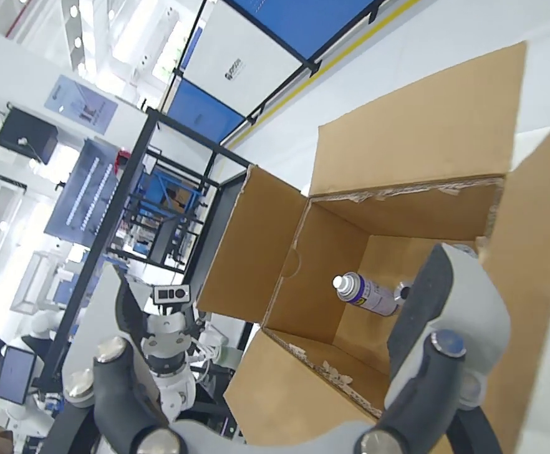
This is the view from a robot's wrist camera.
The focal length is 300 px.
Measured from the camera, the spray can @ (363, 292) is 42.8 cm away.
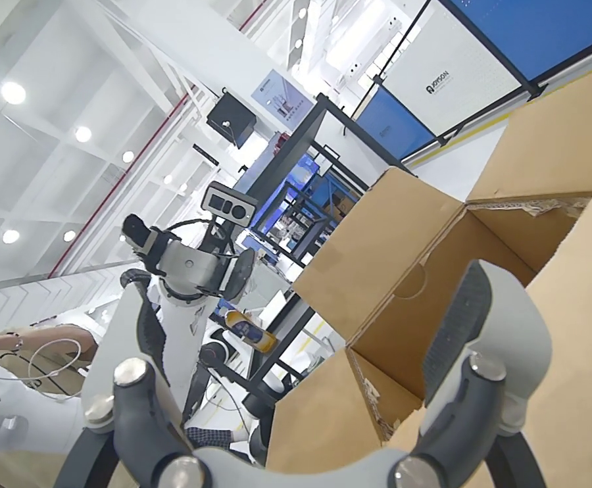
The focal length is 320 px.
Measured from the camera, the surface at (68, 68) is 407.4 cm away.
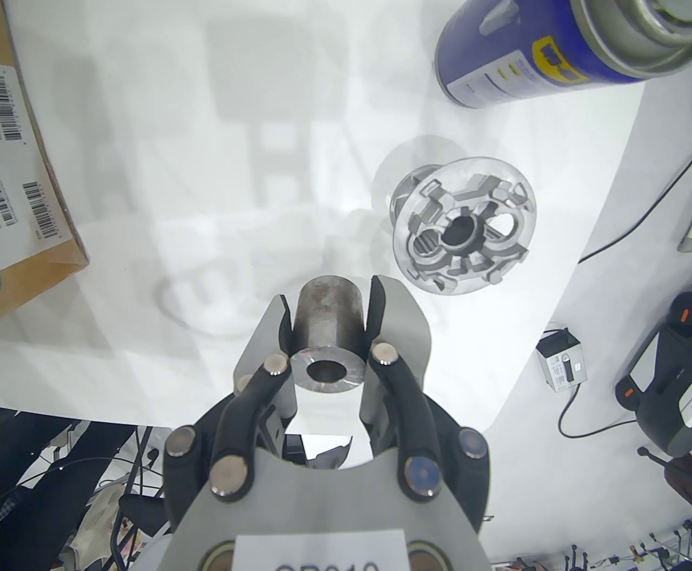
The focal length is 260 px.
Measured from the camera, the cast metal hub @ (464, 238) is 11.3 cm away.
